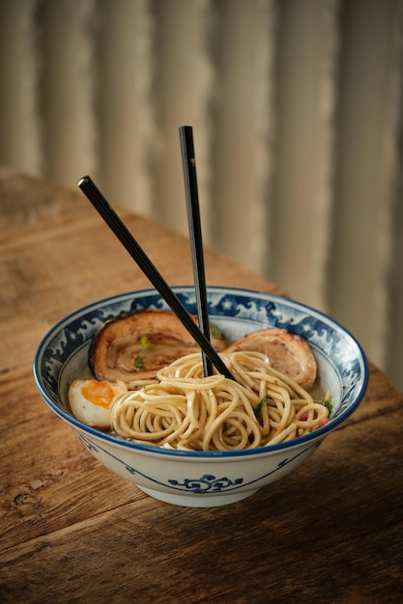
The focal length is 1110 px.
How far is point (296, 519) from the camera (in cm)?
67.2
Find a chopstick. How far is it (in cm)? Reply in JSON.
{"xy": [196, 233], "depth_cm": 69.7}
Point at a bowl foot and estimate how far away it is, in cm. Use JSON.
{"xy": [196, 498], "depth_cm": 67.8}
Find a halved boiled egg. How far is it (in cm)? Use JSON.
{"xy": [94, 400], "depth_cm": 69.9}
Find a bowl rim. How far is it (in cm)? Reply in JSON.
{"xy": [198, 453], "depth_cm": 61.0}
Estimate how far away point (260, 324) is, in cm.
77.9
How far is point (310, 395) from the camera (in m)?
0.732
